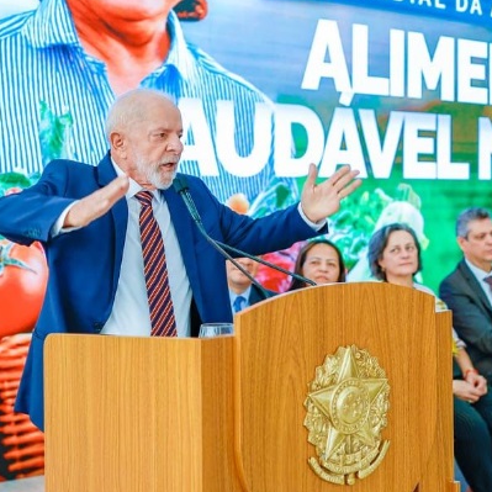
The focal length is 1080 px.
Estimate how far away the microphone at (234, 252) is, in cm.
242.0
